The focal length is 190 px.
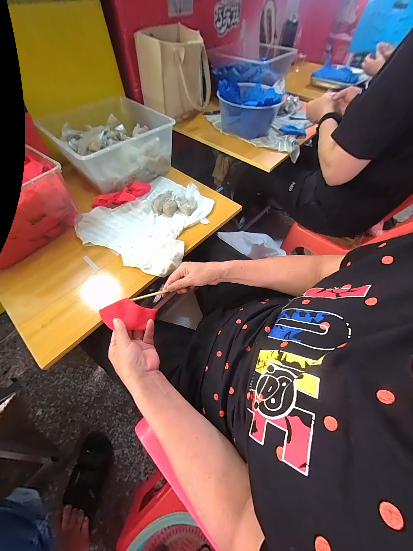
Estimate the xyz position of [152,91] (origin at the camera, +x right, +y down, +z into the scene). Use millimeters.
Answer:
(-197, -666, 701)

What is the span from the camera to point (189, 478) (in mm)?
246

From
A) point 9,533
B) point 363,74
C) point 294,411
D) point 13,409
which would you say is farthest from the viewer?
point 363,74

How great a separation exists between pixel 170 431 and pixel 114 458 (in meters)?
0.62

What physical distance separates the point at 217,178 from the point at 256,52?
0.92m

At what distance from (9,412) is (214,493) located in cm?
94.4

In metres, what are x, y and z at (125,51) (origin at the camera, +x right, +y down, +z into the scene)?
(-0.276, -0.758, 0.656)

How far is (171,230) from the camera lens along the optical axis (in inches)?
20.23

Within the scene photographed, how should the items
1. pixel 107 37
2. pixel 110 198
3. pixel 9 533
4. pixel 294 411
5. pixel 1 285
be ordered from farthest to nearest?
1. pixel 107 37
2. pixel 110 198
3. pixel 1 285
4. pixel 9 533
5. pixel 294 411

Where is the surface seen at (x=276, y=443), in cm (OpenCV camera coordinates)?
(6.1, 14.6, 16.8)

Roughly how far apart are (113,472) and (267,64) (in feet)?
5.27

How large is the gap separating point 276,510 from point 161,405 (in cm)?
18.5

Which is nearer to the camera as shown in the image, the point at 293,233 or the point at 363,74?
the point at 293,233

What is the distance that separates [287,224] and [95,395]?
1289mm

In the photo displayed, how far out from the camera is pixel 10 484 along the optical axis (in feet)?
2.31

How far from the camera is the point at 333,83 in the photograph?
1.07 m

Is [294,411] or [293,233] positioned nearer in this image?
[294,411]

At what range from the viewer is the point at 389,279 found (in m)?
0.20

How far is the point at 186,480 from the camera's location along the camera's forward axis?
246mm

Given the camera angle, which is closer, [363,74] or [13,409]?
[13,409]

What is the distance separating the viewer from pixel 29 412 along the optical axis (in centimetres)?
74.3

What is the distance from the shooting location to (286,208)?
2.481 ft

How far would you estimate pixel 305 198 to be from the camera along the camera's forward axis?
65.7cm
